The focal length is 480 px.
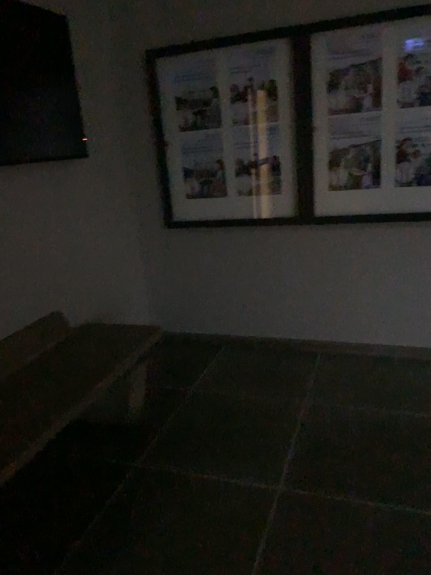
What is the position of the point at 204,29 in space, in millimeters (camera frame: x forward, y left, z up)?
(2938, 63, 1554)

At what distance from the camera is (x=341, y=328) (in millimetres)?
3148

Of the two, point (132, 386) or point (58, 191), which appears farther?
point (132, 386)

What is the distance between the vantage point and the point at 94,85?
3.03 meters

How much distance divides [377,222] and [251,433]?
1460 millimetres

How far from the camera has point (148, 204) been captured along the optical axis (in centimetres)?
334

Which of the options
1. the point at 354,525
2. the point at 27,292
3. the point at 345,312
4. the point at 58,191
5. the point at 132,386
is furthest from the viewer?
the point at 345,312

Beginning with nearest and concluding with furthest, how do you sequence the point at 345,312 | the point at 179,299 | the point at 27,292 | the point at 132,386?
the point at 27,292 → the point at 132,386 → the point at 345,312 → the point at 179,299

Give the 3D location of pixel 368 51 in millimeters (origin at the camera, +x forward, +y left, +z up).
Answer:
(2615, -844, 1260)

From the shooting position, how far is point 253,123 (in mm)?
2953

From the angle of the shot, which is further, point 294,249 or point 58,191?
point 294,249

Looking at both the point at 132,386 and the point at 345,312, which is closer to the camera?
the point at 132,386

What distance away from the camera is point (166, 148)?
3178 mm

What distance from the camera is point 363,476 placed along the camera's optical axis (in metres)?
2.02

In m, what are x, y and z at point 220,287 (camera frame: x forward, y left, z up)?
(3.37, -0.04, -0.04)

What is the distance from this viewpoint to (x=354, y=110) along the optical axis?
2.73 m

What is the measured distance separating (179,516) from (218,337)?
1691 mm

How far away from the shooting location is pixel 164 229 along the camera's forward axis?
3393mm

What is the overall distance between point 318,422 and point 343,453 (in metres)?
0.27

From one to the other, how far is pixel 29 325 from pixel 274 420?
1.35 meters

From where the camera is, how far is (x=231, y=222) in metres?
3.15

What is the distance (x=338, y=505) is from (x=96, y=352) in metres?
1.30

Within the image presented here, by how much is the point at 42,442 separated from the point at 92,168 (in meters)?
1.85
